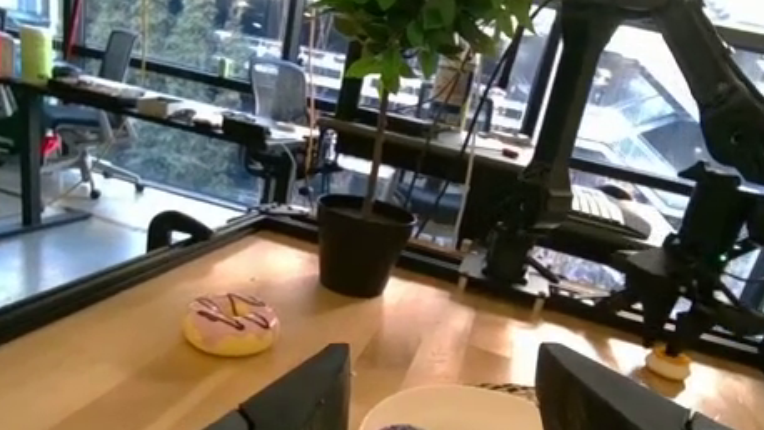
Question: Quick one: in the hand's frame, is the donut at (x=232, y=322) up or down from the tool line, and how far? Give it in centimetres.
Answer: 12.8 down

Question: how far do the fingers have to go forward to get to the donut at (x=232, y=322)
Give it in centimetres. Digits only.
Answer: 29.9

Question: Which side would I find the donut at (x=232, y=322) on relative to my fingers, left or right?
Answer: left

